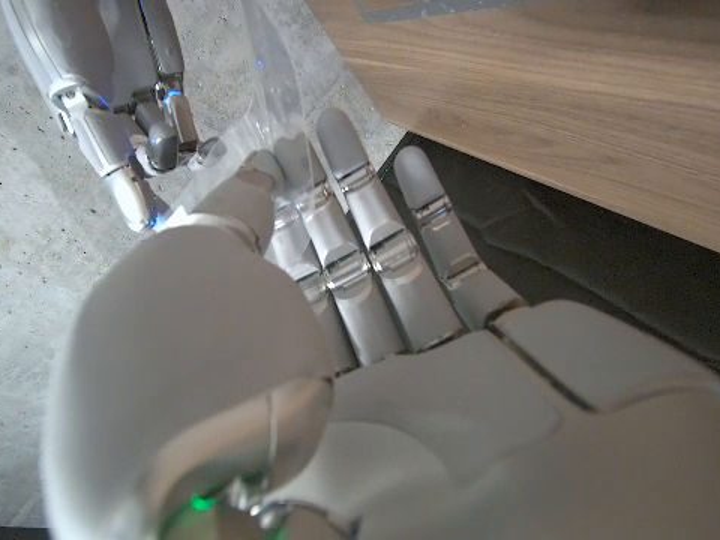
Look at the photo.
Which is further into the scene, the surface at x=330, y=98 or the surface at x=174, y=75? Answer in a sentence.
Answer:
I'd go with the surface at x=330, y=98.
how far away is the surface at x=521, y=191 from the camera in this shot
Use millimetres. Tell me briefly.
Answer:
About 521 mm from the camera.
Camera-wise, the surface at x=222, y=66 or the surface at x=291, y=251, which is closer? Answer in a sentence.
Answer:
Pretty sure it's the surface at x=291, y=251.
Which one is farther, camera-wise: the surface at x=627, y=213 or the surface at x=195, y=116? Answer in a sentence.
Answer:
My answer is the surface at x=195, y=116.
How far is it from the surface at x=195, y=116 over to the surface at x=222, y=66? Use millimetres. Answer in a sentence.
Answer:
That's roughly 106 mm.
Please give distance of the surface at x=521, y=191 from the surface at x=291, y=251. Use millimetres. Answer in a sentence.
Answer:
They're about 486 mm apart.
